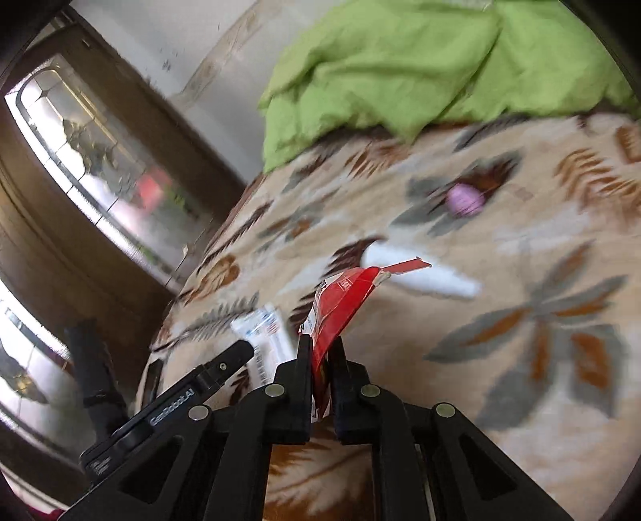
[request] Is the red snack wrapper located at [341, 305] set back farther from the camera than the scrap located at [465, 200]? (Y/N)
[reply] N
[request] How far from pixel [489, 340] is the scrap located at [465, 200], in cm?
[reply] 13.3 cm
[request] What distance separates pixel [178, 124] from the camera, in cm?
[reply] 78.6 cm
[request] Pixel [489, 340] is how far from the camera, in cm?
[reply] 13.0 cm
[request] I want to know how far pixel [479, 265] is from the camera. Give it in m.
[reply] 0.166 m
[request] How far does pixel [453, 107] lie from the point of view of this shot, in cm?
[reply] 28.3 cm
